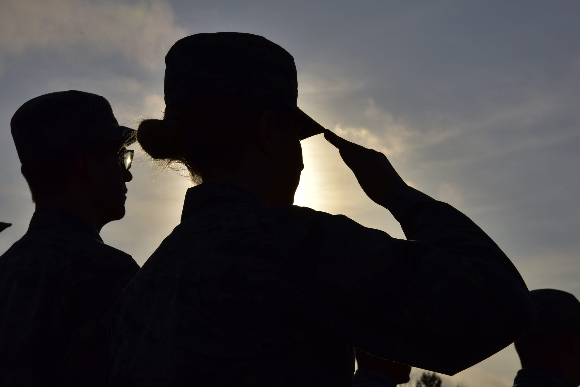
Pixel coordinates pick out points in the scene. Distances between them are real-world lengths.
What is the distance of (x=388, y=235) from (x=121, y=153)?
313cm

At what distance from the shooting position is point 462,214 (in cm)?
211

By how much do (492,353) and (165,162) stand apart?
1.60 metres

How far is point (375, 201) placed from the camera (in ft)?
7.64

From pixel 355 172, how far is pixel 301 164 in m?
0.25

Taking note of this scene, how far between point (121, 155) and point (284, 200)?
7.79 feet

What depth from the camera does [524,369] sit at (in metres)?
5.45

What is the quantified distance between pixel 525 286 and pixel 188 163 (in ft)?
4.73

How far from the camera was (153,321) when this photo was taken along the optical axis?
1909mm

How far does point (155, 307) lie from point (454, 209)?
1.20m

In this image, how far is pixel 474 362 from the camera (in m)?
1.79

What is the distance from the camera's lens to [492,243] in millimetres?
1998

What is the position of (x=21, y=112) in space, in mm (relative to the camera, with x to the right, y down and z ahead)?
(-2077, -626, 4160)

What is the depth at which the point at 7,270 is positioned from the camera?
3303mm

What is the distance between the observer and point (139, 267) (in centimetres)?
339

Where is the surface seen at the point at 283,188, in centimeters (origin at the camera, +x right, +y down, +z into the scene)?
(-3, -2, 240)

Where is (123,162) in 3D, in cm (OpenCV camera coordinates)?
(-138, -26, 443)

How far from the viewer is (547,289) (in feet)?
19.9
